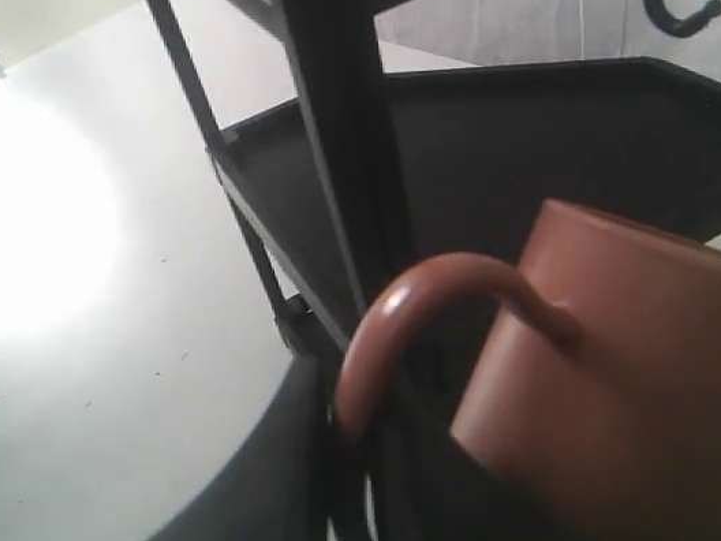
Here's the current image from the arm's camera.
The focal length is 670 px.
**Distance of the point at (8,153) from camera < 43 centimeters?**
no

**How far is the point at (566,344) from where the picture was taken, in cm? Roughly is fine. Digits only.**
11

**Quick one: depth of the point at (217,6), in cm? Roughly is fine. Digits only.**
117

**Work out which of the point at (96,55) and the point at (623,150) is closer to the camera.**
point at (623,150)

